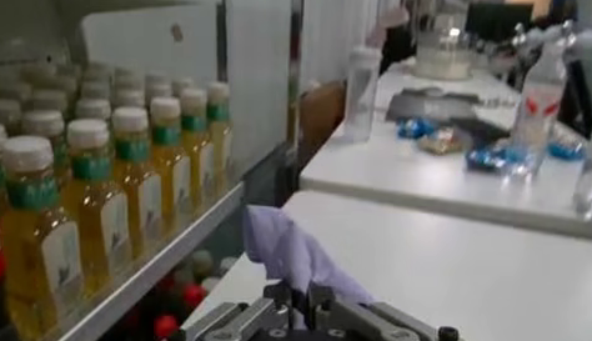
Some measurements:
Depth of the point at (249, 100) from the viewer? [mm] 2351 millimetres
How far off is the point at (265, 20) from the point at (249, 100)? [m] 0.479 metres
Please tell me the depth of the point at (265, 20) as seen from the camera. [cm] 241.3 centimetres
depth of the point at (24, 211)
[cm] 35.8 centimetres
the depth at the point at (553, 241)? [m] 0.524 metres
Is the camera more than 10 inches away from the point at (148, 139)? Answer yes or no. Yes
